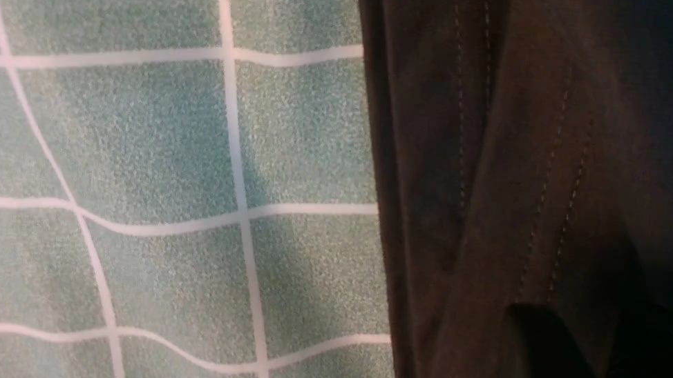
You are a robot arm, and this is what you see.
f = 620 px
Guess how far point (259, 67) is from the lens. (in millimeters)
I'd estimate 138 millimeters.

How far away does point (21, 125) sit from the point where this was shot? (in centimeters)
Around 15.1 centimeters.

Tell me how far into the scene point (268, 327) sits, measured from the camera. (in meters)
Looks like 0.165 meters.

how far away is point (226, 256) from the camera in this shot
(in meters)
Depth: 0.158 meters.

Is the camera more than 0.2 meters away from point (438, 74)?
no

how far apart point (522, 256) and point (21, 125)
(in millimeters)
The distance is about 120 millimeters.

